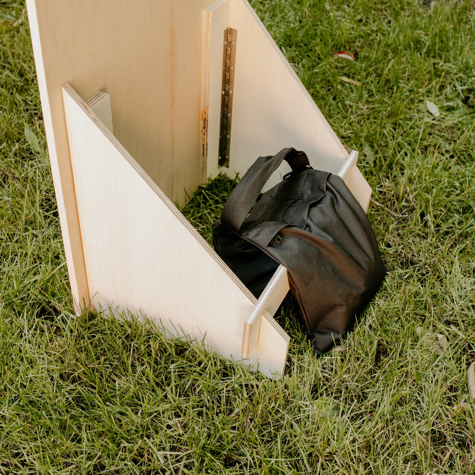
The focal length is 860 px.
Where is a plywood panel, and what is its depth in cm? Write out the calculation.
Position in the image: (153, 250)
Edge pixels: (63, 89), (267, 374)
Apparent span = √((267 − 63)² + (374 − 89)²) = 350 px
Actual span ≈ 55.9 cm
Depth = focal length × actual span / apparent span = 860 × 55.9 / 350 = 137.4 cm
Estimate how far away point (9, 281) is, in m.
1.543
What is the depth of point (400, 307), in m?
1.564
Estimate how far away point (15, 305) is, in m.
1.505
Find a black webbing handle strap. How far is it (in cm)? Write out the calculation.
Position in the image: (256, 185)
Edge pixels: (221, 221), (293, 149)
Apparent span = √((293 − 221)² + (221 − 149)²) = 102 px
Actual span ≈ 17.1 cm
Depth = focal length × actual span / apparent span = 860 × 17.1 / 102 = 144.2 cm
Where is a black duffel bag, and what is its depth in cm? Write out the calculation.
Position in the image: (302, 244)
Edge pixels: (247, 172), (356, 313)
Apparent span = √((356 − 247)² + (313 − 172)²) = 178 px
Actual span ≈ 31.3 cm
Depth = focal length × actual span / apparent span = 860 × 31.3 / 178 = 151.2 cm
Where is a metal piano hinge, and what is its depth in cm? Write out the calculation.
Position in the image: (227, 95)
Edge pixels: (223, 166), (230, 28)
Apparent span = √((230 − 223)² + (166 − 28)²) = 138 px
Actual span ≈ 27.5 cm
Depth = focal length × actual span / apparent span = 860 × 27.5 / 138 = 171.4 cm
